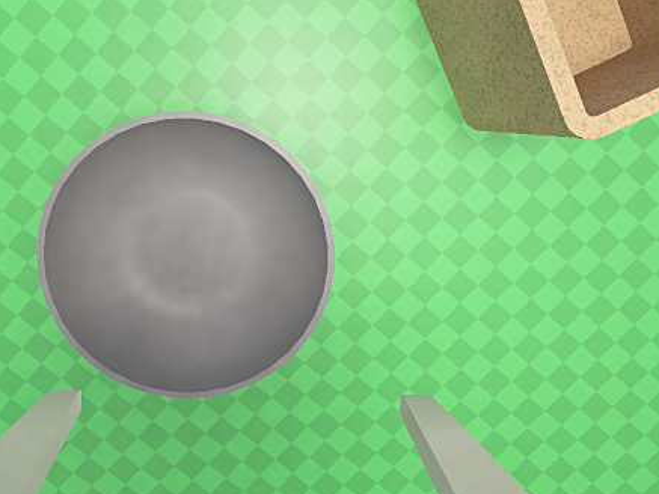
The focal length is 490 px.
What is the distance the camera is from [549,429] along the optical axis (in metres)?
0.30

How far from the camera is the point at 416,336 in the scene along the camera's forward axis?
0.28 m

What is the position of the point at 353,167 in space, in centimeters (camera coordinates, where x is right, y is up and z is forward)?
(1.1, 4.0, 24.5)

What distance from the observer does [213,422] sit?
0.27 m

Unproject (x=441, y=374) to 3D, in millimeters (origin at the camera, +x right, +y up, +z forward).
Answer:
(57, -66, 284)

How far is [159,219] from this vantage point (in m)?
0.23

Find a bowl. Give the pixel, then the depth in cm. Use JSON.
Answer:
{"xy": [186, 255], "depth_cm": 23.8}

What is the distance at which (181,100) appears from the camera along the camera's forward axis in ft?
0.72

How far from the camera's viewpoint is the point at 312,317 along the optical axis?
0.734ft

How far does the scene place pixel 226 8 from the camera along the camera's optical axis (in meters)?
0.21

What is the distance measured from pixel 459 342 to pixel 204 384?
0.446 feet

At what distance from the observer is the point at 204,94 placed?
22.2 centimetres
